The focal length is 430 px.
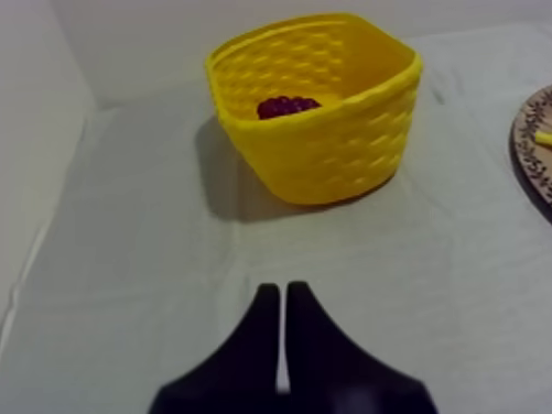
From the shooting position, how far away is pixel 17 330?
1.253ft

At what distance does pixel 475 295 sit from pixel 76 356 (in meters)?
0.348

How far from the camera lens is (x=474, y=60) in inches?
21.73

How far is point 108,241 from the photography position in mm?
450

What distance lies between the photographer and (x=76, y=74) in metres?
0.649

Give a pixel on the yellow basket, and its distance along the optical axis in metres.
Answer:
[342,149], 0.351 metres

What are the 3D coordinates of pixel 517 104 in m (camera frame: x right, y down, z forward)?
(0.300, -0.128, 0.458)

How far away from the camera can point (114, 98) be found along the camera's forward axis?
700 mm

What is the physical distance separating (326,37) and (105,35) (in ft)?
1.233

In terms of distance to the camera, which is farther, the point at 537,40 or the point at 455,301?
the point at 537,40

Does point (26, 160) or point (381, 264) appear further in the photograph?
point (26, 160)

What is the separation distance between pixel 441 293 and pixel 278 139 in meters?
0.178

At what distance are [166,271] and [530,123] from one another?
1.378ft

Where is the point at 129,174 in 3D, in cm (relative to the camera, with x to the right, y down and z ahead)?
(-19.2, -4.3, 53.7)

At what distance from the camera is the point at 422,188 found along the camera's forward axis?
39.7 cm

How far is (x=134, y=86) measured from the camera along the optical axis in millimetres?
690

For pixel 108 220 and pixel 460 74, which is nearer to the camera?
pixel 108 220

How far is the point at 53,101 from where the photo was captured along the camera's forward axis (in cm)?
57.3
